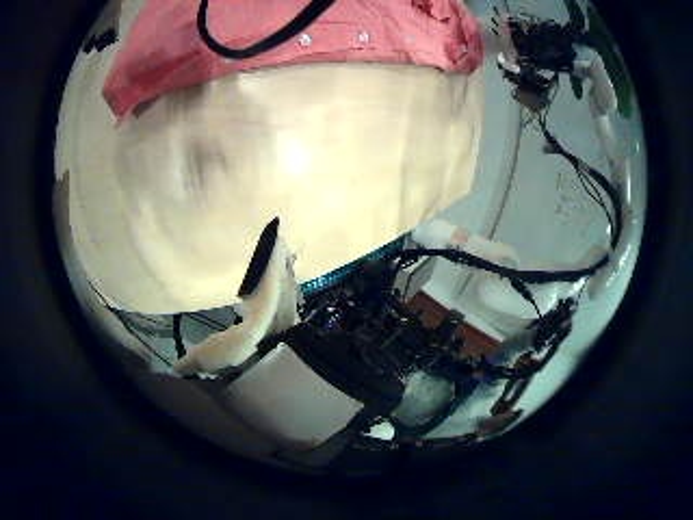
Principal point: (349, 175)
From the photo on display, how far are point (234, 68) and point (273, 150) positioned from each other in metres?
0.089

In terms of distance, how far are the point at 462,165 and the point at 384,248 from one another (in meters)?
0.367

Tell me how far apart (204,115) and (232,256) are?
15.8cm

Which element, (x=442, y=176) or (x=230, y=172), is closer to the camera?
(x=230, y=172)

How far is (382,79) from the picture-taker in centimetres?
21.1

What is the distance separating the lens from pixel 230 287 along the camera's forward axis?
0.160 meters

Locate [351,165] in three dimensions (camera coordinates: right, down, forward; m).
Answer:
(0.004, -0.013, 0.222)

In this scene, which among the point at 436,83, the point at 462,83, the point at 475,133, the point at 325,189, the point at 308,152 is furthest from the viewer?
the point at 475,133

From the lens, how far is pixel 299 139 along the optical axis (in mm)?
173

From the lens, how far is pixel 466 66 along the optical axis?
291 mm

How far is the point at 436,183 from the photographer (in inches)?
15.13

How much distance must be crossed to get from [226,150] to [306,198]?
0.104 metres

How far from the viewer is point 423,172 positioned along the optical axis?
33.4cm

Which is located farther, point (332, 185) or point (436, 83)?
point (436, 83)

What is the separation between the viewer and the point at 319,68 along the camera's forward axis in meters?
0.161

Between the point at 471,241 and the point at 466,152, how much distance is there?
296 millimetres

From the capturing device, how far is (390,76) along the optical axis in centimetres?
21.9

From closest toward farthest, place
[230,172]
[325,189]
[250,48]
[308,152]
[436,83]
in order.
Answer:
[250,48] → [230,172] → [308,152] → [325,189] → [436,83]

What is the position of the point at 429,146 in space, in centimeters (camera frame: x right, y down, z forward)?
(17.1, -6.2, 32.4)

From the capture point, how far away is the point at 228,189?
14.2 cm

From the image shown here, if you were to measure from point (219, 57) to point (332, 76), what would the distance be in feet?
0.394

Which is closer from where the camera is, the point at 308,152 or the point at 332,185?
the point at 308,152

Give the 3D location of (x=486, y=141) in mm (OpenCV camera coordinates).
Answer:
(880, -216, 843)
